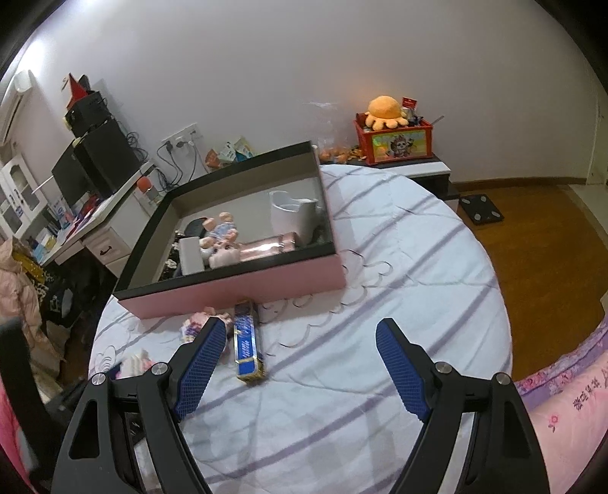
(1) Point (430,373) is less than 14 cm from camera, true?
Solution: Yes.
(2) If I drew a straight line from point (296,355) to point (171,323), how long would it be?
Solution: 16.3 cm.
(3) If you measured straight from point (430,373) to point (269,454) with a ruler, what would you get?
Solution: 14.0 cm.
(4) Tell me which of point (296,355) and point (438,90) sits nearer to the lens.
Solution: Point (296,355).
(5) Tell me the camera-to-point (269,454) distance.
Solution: 13.0 cm.
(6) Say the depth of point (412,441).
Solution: 11.0 cm.
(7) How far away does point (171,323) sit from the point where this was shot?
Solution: 24.5 cm.
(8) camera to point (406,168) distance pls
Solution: 86.8 cm.
